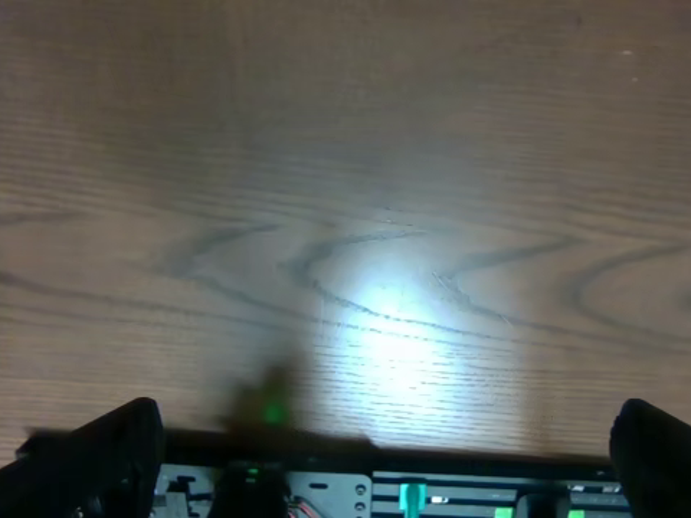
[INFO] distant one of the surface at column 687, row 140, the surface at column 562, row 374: The surface at column 562, row 374
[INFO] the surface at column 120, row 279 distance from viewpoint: 36.8 centimeters
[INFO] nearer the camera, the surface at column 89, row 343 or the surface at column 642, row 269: The surface at column 642, row 269
